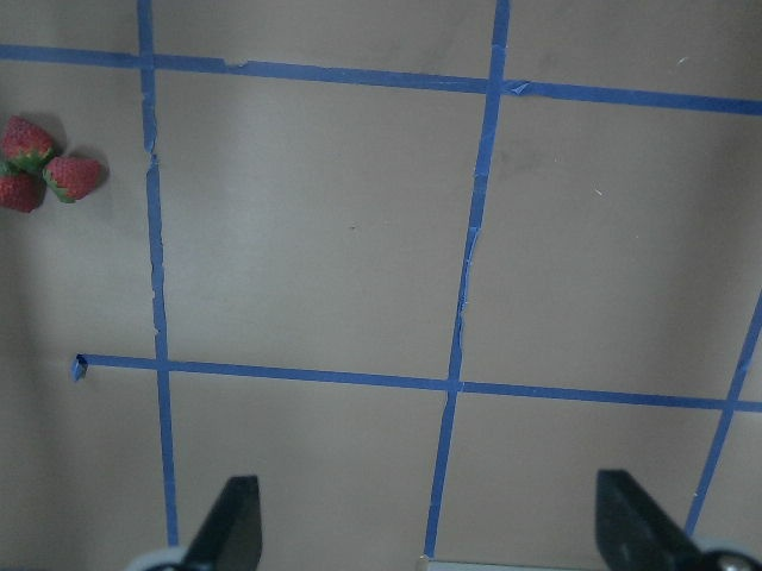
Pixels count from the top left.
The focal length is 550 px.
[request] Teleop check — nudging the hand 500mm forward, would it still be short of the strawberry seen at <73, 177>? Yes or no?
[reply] no
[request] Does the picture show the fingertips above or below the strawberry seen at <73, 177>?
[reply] below
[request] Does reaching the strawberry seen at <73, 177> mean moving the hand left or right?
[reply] left
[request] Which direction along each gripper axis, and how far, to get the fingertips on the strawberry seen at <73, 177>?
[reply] 231mm left, 110mm up, 235mm forward
